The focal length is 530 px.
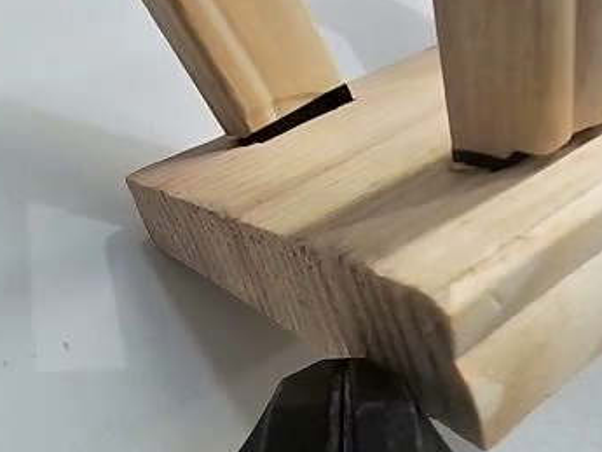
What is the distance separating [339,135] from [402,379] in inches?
3.17

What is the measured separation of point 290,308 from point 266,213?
0.72 inches

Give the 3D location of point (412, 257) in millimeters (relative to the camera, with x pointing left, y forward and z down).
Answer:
(-15, 72, 4)

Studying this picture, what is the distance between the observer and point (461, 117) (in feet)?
0.29

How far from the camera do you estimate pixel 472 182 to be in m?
0.09

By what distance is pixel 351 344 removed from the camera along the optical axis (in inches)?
3.36

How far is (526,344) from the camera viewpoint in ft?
0.23

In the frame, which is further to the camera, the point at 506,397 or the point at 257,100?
the point at 257,100

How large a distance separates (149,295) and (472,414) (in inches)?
4.46

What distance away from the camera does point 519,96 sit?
3.21 inches

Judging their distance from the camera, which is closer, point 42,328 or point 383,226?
point 383,226

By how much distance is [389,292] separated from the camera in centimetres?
7.0

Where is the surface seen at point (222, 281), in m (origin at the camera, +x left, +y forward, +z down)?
(0.020, 0.134, 0.014)

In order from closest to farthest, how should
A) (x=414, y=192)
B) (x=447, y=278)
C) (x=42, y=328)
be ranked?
(x=447, y=278) < (x=414, y=192) < (x=42, y=328)

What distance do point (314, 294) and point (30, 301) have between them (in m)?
0.10

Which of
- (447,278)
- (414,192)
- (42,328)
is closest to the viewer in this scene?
(447,278)

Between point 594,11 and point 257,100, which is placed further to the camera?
point 257,100

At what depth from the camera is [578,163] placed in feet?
0.27

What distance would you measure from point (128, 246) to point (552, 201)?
0.13m

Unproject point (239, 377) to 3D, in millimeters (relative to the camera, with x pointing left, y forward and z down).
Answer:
(17, 140, 41)

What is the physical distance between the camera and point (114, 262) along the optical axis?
166 mm

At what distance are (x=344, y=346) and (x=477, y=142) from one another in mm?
40

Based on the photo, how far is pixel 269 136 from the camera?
156 millimetres
